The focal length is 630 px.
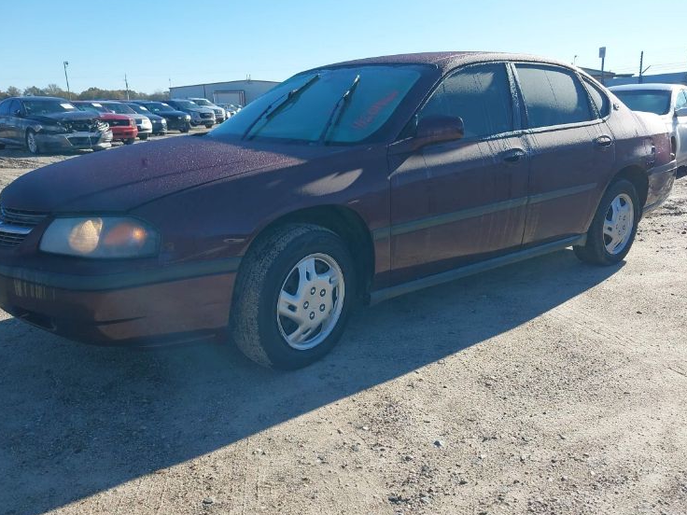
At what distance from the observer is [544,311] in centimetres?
431

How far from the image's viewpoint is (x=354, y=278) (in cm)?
353

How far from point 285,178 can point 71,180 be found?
1.09m

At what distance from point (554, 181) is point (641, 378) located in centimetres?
165

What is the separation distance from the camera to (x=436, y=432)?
2796mm

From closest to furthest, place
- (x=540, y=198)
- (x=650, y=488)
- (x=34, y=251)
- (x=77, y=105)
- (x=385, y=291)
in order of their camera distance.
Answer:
1. (x=650, y=488)
2. (x=34, y=251)
3. (x=385, y=291)
4. (x=540, y=198)
5. (x=77, y=105)

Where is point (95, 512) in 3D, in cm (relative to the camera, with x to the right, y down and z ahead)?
(-89, 92, 226)

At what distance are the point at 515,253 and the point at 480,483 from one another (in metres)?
2.30

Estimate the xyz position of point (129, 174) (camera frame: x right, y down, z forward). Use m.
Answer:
(-1.08, -0.42, 3.17)

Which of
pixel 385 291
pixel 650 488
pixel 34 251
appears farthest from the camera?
pixel 385 291

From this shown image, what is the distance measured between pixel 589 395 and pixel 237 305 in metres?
1.81

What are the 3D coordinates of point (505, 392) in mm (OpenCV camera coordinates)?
(814, 678, 3167)

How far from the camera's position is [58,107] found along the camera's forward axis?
15.3 m

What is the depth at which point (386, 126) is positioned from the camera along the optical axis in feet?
12.0

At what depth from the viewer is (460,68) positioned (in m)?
4.08

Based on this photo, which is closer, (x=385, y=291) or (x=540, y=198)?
(x=385, y=291)

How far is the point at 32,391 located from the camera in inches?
123

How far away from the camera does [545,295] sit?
463cm

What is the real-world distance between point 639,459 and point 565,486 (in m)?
0.41

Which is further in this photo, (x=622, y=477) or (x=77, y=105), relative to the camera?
(x=77, y=105)

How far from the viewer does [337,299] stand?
3.49 m

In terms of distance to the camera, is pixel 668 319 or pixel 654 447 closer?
pixel 654 447

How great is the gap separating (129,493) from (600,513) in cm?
174
